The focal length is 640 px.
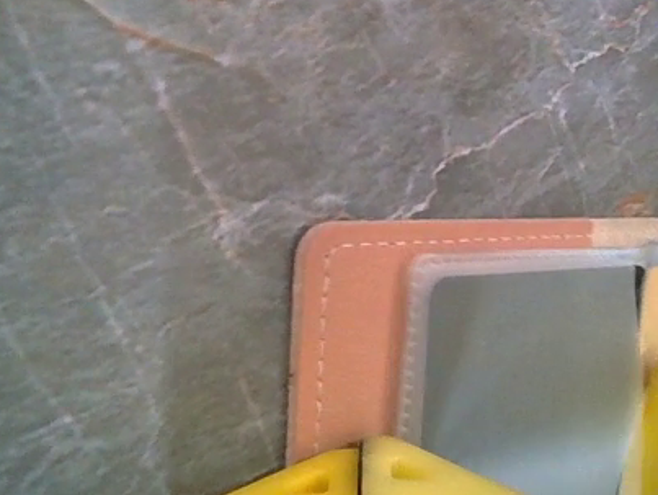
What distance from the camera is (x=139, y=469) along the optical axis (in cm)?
8.0

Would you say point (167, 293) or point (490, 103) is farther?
point (490, 103)

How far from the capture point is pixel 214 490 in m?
0.086

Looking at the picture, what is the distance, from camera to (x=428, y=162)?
0.314ft

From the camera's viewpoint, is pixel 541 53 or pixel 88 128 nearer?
pixel 88 128

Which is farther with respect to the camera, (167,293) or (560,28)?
(560,28)

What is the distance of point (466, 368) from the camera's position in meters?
0.102

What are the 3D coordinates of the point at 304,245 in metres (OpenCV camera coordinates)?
(-0.003, 0.000, 0.086)

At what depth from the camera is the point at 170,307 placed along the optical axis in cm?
7.9

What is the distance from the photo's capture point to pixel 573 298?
0.369ft

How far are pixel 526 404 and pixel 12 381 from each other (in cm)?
8.0

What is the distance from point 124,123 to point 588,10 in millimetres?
82

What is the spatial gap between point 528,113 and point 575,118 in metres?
0.012

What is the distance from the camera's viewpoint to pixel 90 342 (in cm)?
7.4

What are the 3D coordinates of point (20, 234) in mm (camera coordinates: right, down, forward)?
(-32, -1, 69)

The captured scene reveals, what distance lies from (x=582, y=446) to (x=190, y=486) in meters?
0.074

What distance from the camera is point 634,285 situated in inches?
4.71
